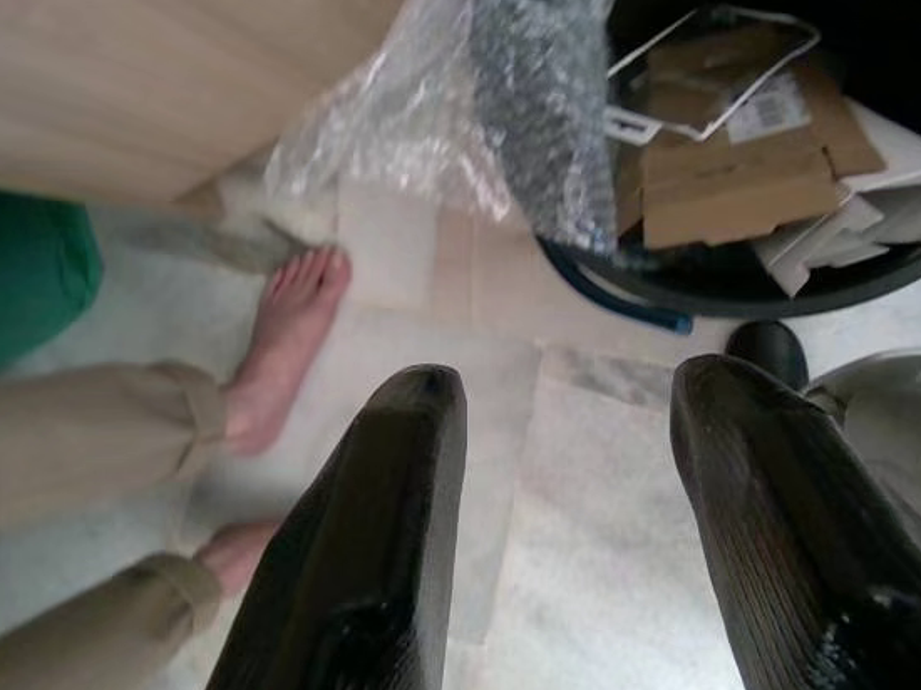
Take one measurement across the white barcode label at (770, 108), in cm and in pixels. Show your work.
True size ≈ 5.1 cm
Opposite edges: (728, 125), (801, 96)
Size in the image = √((801 − 728)² + (125 − 96)²) = 79 px
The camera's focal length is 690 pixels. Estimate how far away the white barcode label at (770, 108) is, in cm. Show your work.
Distance = focal length × true size / size in the image = 690 × 5.1 / 79 = 44.5 cm
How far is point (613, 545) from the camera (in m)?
0.637
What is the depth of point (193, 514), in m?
0.813
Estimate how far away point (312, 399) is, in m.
0.749
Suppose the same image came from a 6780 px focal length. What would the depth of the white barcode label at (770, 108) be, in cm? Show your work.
Distance = focal length × true size / size in the image = 6780 × 5.1 / 79 = 437.7 cm
